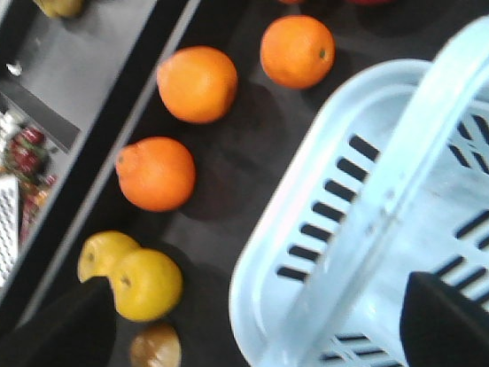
- If the orange seen at [196, 79] were nudged slightly to the right from the camera's view, would the orange seen at [196, 79] and the handle end up closer together or further apart?
= closer together
- Listing the orange seen at [196, 79] and the handle by position from left to right, someone accidentally reversed the order. Which ended up first, the handle or the orange seen at [196, 79]?
= the handle
- Should someone behind the camera, looking the same way, grab the basket seen at [421, 170] with their right or left hand to avoid reaching across their body?
= right
- Which would a lidar pulse from the camera bounce back from later: the handle or the orange seen at [196, 79]?
= the orange
